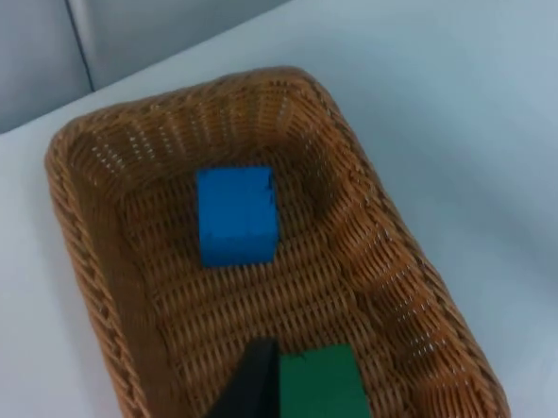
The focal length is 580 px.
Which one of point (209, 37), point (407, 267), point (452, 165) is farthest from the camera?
point (209, 37)

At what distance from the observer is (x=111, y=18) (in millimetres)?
457

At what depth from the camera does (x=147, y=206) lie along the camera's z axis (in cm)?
41.2

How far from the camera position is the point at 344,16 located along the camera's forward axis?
0.533 meters

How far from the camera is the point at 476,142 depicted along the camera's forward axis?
48.3 centimetres

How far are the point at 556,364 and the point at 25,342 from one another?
1.171ft

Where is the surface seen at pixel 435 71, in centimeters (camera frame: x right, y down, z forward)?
(13.8, -12.1, 51.4)

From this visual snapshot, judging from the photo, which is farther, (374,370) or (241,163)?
(241,163)

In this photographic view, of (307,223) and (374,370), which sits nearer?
(374,370)

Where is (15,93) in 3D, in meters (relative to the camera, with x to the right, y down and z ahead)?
(-0.204, -0.089, 0.455)

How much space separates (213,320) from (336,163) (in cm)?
13.5

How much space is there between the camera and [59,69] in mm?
463

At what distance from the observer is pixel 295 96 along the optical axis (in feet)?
1.364

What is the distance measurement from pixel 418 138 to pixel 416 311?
174 millimetres

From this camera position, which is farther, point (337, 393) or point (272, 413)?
point (337, 393)

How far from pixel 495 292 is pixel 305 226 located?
0.146m

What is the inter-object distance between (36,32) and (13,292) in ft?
0.610

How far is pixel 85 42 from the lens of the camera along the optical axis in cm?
45.9

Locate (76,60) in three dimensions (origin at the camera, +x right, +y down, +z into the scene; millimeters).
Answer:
(-162, -118, 468)

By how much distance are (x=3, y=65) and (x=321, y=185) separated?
0.247m

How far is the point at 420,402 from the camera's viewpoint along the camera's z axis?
363 millimetres

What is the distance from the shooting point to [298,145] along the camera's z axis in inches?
16.99

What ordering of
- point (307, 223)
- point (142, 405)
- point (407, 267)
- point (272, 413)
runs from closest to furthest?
point (272, 413), point (142, 405), point (407, 267), point (307, 223)
